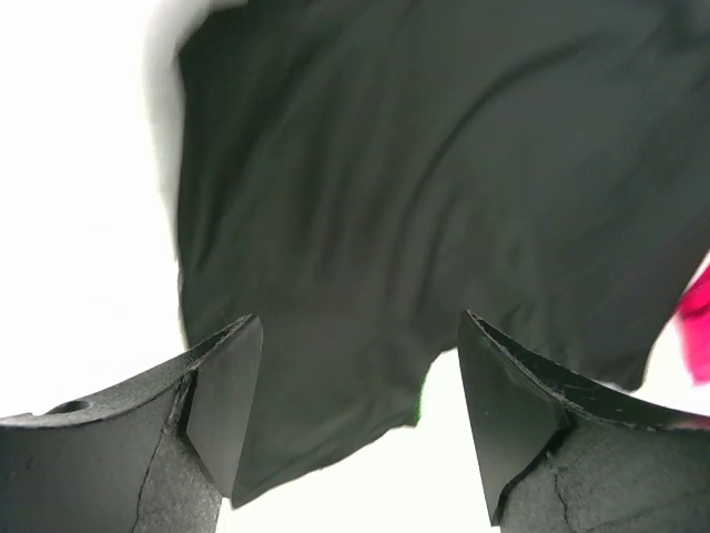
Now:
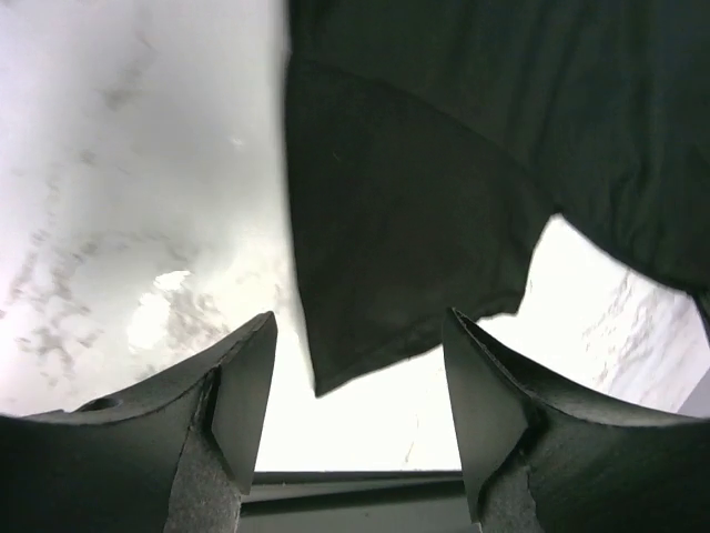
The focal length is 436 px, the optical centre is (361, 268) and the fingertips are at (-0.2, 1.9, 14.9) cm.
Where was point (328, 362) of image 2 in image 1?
[241, 483]
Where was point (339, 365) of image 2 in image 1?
[252, 484]
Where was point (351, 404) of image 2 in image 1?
[271, 511]
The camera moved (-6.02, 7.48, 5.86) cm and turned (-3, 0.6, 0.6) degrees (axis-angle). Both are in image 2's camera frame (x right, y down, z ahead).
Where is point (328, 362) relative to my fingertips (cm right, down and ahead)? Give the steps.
In image 1: (241, 483)
Lens distortion: small
With the camera's turn undone = (241, 483) rotated by (3, -0.6, -0.6) degrees = (241, 457)
Parallax in y = 457 - 362 = 95 px
Pixels from centre = 457 - 268 = 189 px
Depth = (focal length × move down - pixels from centre × move ahead) / parallax = (436 × 7.48 - 189 × 5.86) / 95 = (3261.28 - 1107.54) / 95 = 2153.74 / 95 = 22.7 cm
Right of the camera = (x - centre x) × depth / focal length = (328 - 361) × 22.7 / 436 = -1.7 cm
Down from the camera = (y - centre y) × depth / focal length = (362 - 268) × 22.7 / 436 = 4.9 cm
From the fingertips = (right, down, depth) - fingertips = (-1.7, 4.9, 22.7) - (-0.2, 1.9, 14.9) = (-1.5, 3.0, 7.8) cm
Would closing now pinch that exact spot? no
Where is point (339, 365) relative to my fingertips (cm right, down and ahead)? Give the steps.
In image 1: (252, 484)
Lens distortion: small
With the camera's turn undone = (252, 484) rotated by (3, -0.6, -0.6) degrees = (252, 458)
Parallax in y = 458 - 365 = 93 px
Pixels from centre = 458 - 268 = 190 px
Depth = (focal length × move down - pixels from centre × move ahead) / parallax = (436 × 7.48 - 190 × 5.86) / 93 = (3261.28 - 1113.4) / 93 = 2147.88 / 93 = 23.1 cm
Right of the camera = (x - centre x) × depth / focal length = (339 - 361) × 23.1 / 436 = -1.2 cm
Down from the camera = (y - centre y) × depth / focal length = (365 - 268) × 23.1 / 436 = 5.1 cm
From the fingertips = (right, down, depth) - fingertips = (-1.2, 5.1, 23.1) - (-0.2, 1.9, 14.9) = (-1.0, 3.2, 8.2) cm
Would closing now pinch that exact spot? no
